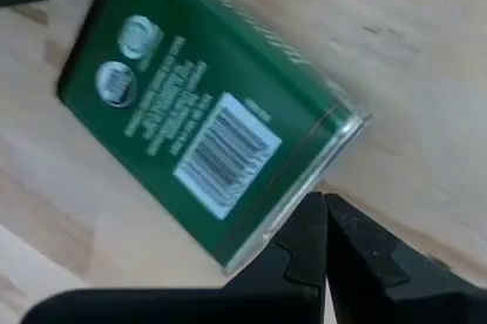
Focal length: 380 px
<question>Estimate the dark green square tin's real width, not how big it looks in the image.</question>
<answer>Approximately 57 millimetres</answer>
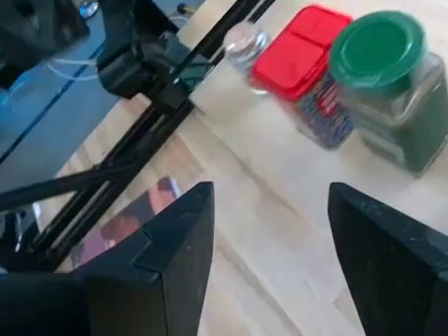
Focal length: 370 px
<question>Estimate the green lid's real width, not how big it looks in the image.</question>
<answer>Approximately 47 millimetres</answer>
